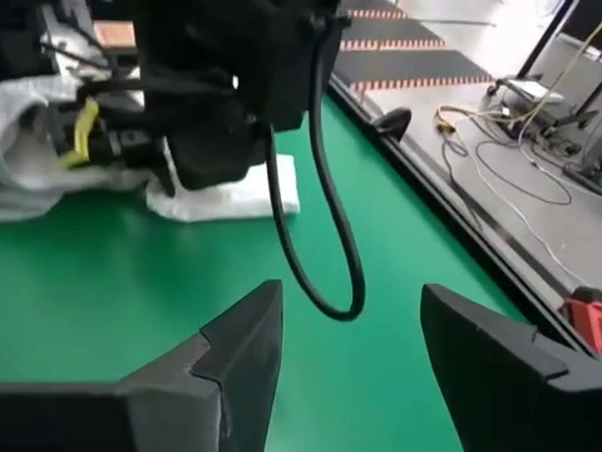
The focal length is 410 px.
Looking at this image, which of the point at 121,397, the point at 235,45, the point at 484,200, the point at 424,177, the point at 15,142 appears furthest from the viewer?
the point at 484,200

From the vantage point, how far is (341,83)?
595 mm

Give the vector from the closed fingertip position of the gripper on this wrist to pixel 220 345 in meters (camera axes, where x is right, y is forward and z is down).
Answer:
(-0.028, -0.039, 0.001)

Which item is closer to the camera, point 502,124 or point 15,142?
point 15,142

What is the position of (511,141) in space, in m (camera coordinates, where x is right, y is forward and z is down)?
(1.327, 2.537, -0.535)

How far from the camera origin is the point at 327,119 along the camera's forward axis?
0.559 meters

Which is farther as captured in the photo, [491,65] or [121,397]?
[491,65]

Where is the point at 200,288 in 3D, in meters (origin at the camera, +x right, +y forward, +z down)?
(-0.080, 0.331, 0.050)

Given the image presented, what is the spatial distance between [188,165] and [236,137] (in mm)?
35

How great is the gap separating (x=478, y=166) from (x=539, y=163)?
1.602 ft

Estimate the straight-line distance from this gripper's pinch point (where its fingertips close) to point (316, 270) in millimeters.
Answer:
263

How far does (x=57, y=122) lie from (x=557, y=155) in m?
2.905

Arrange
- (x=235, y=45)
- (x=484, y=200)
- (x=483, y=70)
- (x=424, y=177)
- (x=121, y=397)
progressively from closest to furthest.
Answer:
1. (x=121, y=397)
2. (x=235, y=45)
3. (x=424, y=177)
4. (x=484, y=200)
5. (x=483, y=70)

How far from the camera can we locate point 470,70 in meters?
3.194

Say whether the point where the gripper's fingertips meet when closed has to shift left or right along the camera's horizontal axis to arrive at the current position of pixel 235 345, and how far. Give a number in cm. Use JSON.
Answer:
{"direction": "left", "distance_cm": 2.6}

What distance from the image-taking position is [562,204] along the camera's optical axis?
2168 mm

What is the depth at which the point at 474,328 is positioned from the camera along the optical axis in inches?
2.98

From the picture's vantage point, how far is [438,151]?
2263 millimetres

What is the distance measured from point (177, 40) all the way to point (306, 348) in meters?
0.227

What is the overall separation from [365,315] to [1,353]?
25.9 centimetres

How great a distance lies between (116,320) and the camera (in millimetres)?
298

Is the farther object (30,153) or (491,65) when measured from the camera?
(491,65)

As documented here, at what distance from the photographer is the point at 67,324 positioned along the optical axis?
0.288m

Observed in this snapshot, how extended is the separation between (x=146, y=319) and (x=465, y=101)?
2932 mm

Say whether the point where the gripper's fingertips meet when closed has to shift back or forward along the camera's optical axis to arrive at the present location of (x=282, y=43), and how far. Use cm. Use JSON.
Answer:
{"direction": "forward", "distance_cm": 8.4}

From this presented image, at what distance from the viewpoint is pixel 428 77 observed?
2937 millimetres

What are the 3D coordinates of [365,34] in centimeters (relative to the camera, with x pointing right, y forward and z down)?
(51.6, 324.7, -152.4)
